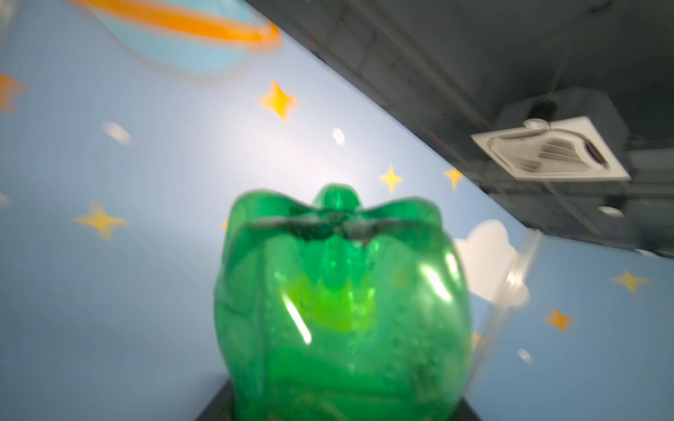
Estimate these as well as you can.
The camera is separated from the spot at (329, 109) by 440 mm.
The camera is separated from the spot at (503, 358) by 727 mm.
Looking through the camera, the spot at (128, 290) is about 377 mm away.
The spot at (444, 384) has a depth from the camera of 62 mm.
